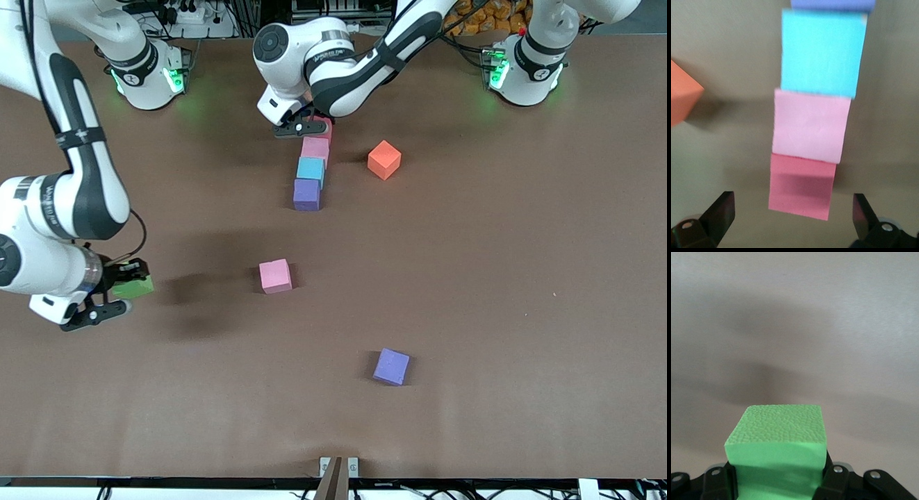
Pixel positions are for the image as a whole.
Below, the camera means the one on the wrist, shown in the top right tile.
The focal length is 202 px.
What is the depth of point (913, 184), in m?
0.24
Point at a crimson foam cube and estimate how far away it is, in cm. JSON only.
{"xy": [802, 186], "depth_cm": 19.4}
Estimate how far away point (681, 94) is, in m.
0.21
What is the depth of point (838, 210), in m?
0.27
